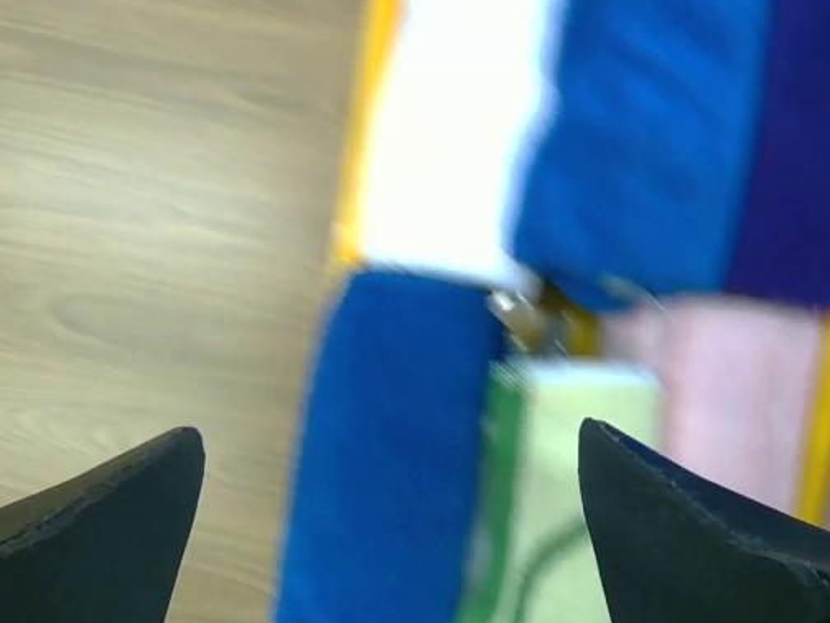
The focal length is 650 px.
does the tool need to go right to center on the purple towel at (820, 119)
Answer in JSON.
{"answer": true}
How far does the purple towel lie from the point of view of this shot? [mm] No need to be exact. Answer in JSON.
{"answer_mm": 264}
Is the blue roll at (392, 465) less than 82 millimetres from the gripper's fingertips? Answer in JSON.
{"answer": false}
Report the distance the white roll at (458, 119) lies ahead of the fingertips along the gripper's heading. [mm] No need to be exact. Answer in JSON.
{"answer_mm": 154}
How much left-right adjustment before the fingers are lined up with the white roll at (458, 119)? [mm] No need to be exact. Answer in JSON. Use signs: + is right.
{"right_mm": 24}
